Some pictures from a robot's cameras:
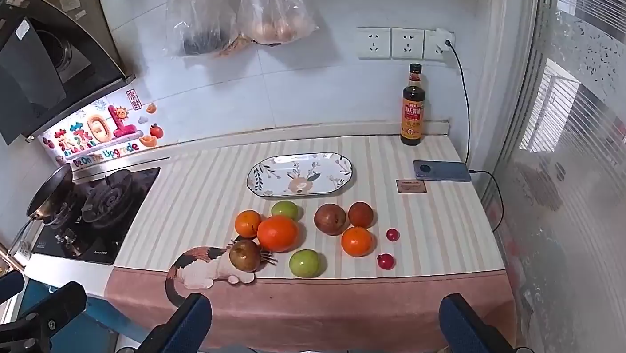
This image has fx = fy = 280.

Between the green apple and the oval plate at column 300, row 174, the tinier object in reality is the green apple.
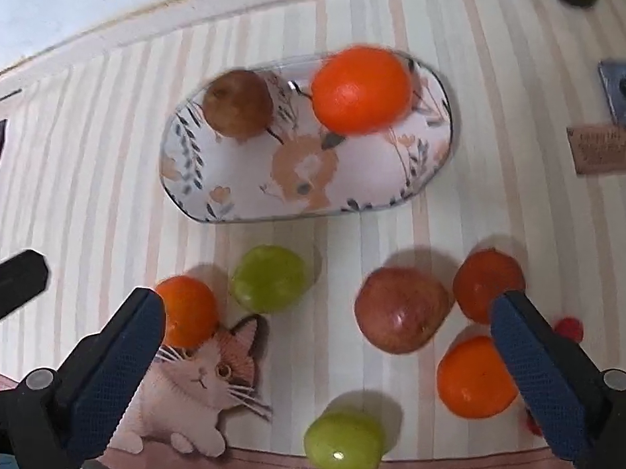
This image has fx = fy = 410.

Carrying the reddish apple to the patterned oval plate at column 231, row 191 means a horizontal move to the left in the frame.
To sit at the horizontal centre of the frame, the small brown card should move left.
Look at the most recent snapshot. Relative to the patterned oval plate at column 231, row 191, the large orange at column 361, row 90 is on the right in the image.
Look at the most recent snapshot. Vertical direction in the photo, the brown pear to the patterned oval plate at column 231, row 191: down.
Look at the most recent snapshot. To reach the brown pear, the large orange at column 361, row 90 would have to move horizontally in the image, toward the left.
